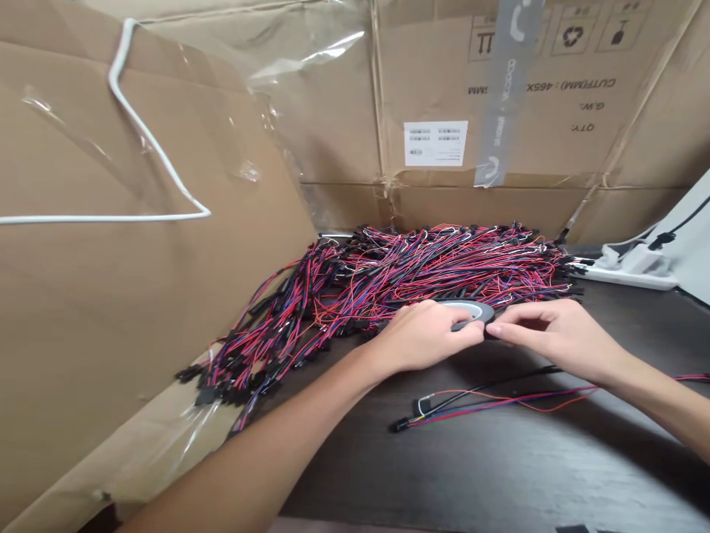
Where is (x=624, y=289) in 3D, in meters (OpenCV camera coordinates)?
(0.447, 0.051, 0.297)

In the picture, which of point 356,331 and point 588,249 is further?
point 588,249

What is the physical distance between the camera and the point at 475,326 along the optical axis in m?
0.201

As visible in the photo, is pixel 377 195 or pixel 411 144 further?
pixel 377 195

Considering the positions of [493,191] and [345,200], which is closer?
[493,191]

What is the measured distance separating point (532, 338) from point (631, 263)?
1.096 ft

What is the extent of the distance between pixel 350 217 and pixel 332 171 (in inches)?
5.02

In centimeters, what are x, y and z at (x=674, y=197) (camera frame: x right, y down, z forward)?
(54.8, -16.1, 28.6)

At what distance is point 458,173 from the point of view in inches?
14.69

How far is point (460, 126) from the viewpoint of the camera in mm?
326

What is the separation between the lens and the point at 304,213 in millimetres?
502

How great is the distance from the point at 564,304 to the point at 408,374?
0.186m

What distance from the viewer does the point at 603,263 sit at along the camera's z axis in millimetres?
310

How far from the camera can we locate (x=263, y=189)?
37.7cm

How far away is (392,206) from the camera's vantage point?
0.485 meters

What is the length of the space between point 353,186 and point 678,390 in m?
0.542

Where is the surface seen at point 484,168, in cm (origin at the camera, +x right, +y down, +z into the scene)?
(21.8, -22.1, 35.3)

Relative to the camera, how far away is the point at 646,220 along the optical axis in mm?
324

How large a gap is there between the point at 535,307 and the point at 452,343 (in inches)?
3.44

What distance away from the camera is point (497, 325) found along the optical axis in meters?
0.197

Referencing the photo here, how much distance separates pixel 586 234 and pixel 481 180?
0.257 meters
